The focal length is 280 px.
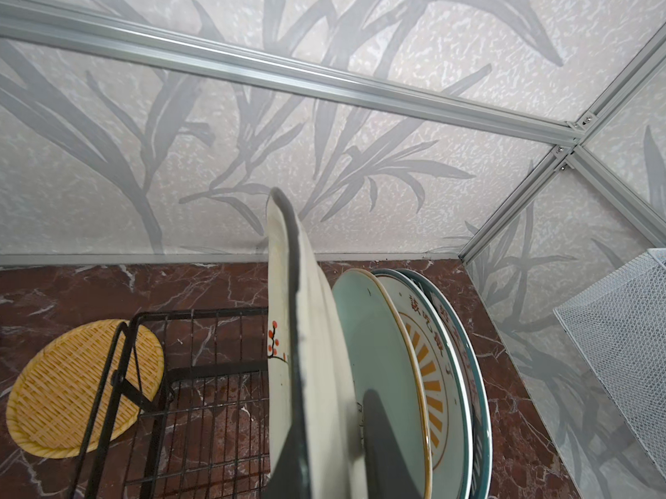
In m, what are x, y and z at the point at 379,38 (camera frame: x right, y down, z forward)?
(0.065, -0.274, 0.382)

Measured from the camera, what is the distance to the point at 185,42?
328 mm

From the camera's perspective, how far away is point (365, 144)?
1.675ft

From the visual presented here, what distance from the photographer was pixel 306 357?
75 millimetres

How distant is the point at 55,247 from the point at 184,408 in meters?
0.392

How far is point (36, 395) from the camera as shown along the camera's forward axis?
414 mm

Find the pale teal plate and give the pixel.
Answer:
(379,346)

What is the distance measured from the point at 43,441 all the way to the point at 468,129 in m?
0.797

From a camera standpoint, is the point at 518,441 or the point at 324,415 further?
the point at 518,441

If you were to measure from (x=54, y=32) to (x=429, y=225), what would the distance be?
27.85 inches

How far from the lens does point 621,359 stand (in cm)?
48.3

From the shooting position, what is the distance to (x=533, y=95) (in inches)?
19.25

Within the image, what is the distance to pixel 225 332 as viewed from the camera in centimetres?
53.8

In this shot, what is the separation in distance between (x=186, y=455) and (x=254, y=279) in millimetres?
299

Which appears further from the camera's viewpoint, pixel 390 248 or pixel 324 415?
pixel 390 248

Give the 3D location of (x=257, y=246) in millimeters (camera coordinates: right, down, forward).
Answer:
(-175, -7, 661)

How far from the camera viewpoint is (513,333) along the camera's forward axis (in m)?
0.714

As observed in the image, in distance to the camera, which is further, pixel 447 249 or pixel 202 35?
pixel 447 249
